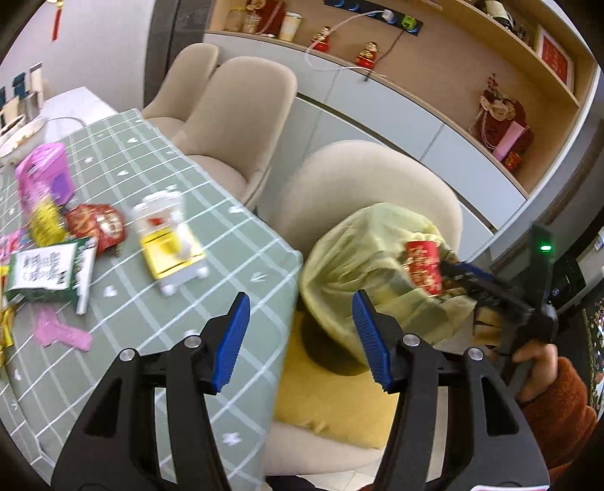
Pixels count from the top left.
What's the range from the camera to point (281, 145)? Answer in a sentence.
The image puts point (281, 145) at a depth of 98 cm.
Which of point (330, 116) and point (180, 348) is at the front, depth-wise? Answer in a sentence.
Of point (330, 116) and point (180, 348), the camera is closer to point (180, 348).
please estimate depth for point (244, 284)
Answer in a sentence.
Relative to the camera, point (244, 284) sits at a depth of 25 cm.
Estimate the camera's range to point (147, 347). Answer in a sentence.
Measured from the camera, point (147, 347) is 17 cm away.
From the camera's viewpoint, is point (459, 312) closer in than point (196, 348)? Return a boolean.
false
